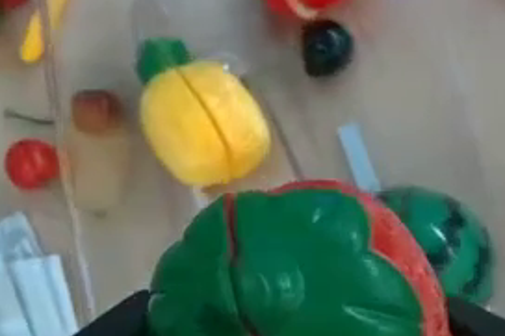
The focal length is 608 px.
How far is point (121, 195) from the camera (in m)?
0.296
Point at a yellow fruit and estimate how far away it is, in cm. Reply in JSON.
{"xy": [203, 123], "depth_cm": 24.2}
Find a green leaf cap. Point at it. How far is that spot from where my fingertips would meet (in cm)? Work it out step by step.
Where the fingertips would meet: pixel (307, 316), depth ≈ 10.9 cm
Green leaf cap: pixel (299, 327), depth ≈ 7.8 cm
Ahead = object depth − fingertip depth = 7.8 − 10.9 = -3.1 cm
Right of the fingertips ≈ -0.4 cm
Down from the fingertips ≈ -0.4 cm
Distance = √(ahead² + right² + down²) = √((-3.1)² + (-0.4)² + (-0.4)²) = 3.2 cm
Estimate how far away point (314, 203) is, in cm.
8.5
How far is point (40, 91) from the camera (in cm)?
31.0
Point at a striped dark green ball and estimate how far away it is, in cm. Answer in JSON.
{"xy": [454, 246], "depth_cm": 22.5}
